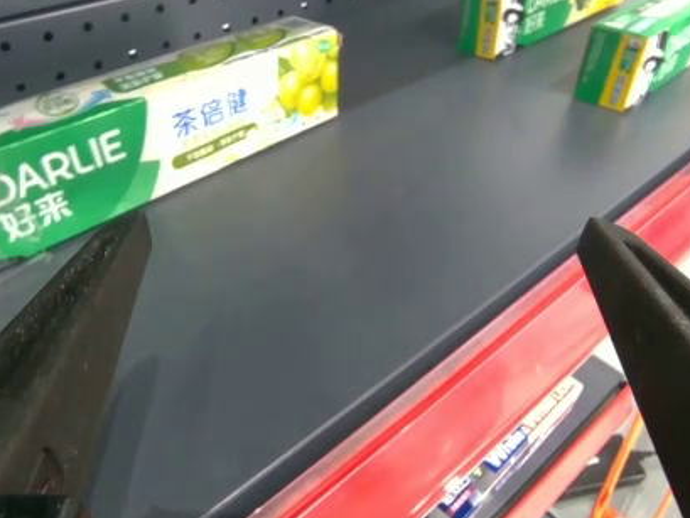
Along the camera's viewing axis, the surface at (203, 145) is 270 mm out.
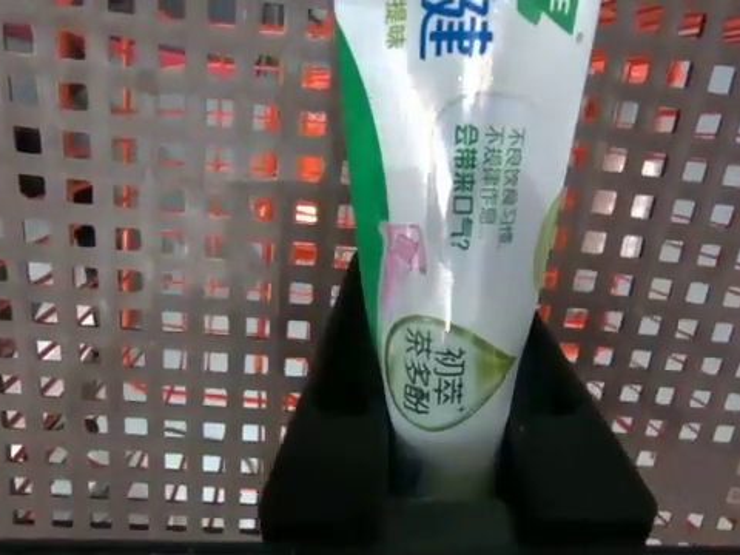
Along the camera's viewing axis, the surface at (269, 287) is 134 mm out.
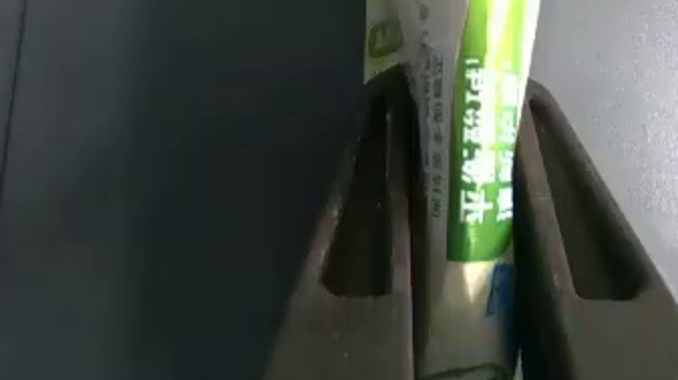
Along the camera's viewing axis, the surface at (584, 49) is 141 mm out.
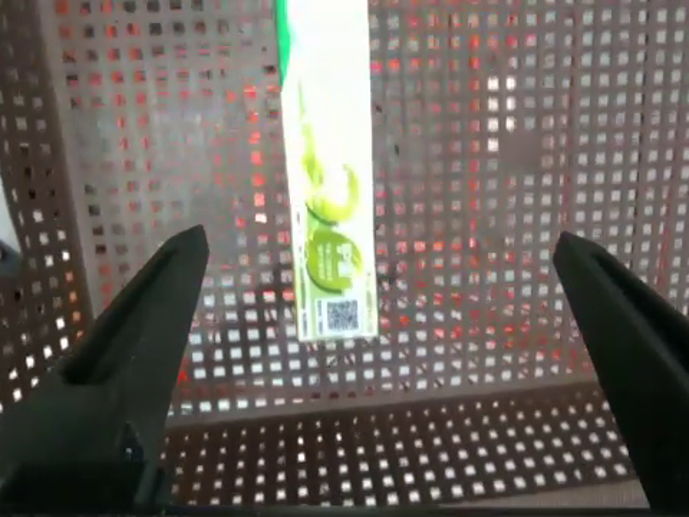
Along the camera's viewing axis, the surface at (333, 411) is 285 mm out.
